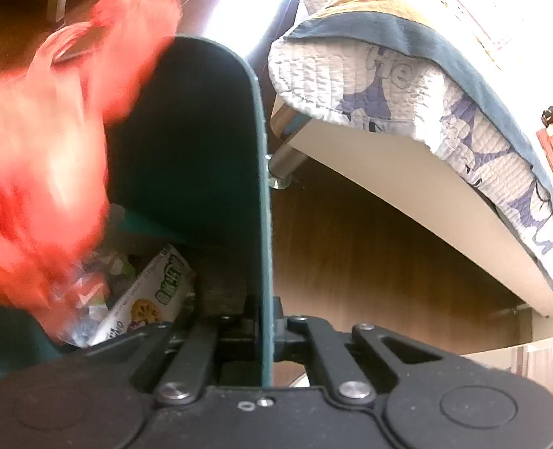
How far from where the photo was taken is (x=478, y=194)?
0.415m

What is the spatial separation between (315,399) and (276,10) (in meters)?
1.128

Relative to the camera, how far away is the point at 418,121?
0.269 m

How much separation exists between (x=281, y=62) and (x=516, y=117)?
12.84 inches

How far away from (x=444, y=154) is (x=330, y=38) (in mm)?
193

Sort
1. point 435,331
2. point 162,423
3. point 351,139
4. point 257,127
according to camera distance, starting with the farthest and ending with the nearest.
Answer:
point 435,331 → point 351,139 → point 257,127 → point 162,423

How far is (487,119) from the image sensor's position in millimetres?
287

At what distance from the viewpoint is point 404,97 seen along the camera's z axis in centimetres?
28.0

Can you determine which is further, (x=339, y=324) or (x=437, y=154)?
(x=339, y=324)

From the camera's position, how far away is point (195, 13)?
2.183 ft

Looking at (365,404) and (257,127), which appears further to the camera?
(257,127)

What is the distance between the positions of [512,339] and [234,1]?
180.2cm

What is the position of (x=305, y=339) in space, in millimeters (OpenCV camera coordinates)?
(9, 36, 90)

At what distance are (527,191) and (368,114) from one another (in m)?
0.317

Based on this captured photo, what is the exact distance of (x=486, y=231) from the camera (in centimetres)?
51.7

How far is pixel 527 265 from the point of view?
0.620m

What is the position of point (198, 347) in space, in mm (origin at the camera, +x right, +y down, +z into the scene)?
(-22, 34, 78)

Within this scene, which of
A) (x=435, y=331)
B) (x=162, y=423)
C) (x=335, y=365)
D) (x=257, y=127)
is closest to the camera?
(x=162, y=423)

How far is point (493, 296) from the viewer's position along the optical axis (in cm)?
101.7

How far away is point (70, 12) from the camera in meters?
0.467

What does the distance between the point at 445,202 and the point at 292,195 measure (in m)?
0.294

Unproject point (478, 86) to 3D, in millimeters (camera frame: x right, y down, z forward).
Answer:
(231, -159, 265)
